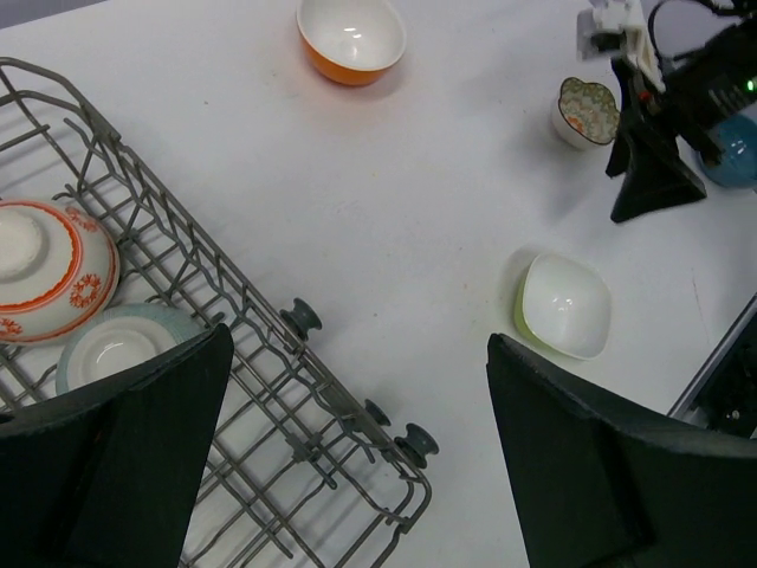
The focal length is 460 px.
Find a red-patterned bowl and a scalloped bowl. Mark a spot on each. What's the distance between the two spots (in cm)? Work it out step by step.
Red-patterned bowl: at (59, 259), depth ≈ 31.7 cm
Scalloped bowl: at (584, 109), depth ≈ 58.2 cm
Offset in the image plane ≈ 52.5 cm
Depth offset = 58.2 − 31.7 = 26.5 cm
Straight-line distance = √(offset in the image plane² + depth offset²) = √(52.5² + 26.5²) = 58.8 cm
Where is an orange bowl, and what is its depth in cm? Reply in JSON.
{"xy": [353, 38], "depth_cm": 51.7}
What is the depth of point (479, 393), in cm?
44.8
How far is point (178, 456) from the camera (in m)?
0.112
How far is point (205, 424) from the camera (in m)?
0.129
